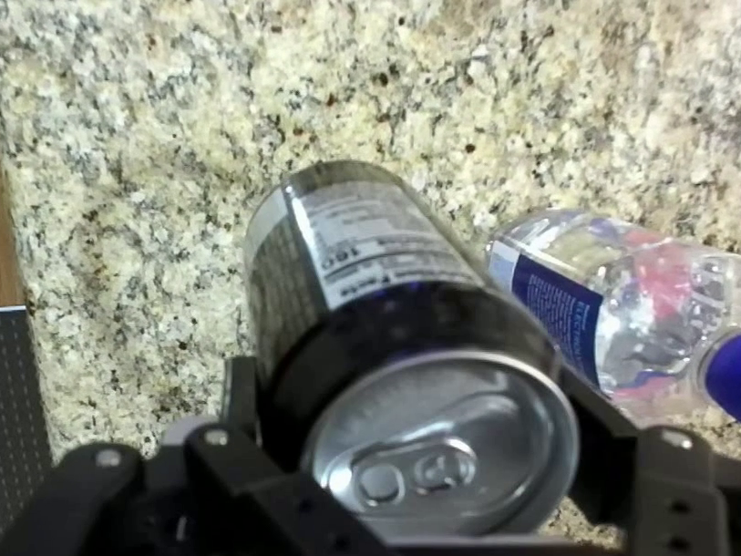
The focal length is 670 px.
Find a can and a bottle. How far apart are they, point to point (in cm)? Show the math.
Can: pixel (414, 406), depth: about 12.7 cm
Bottle: pixel (645, 299), depth: about 25.3 cm
Difference in the image plane: about 11.7 cm
Depth difference = 25.3 - 12.7 = 12.6 cm
Straight-line distance = sqrt(difference in the image plane^2 + depth difference^2) = sqrt(11.7^2 + 12.6^2) = 17.2 cm
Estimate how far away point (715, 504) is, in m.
0.095
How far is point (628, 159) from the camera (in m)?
0.359
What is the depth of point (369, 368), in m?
0.122
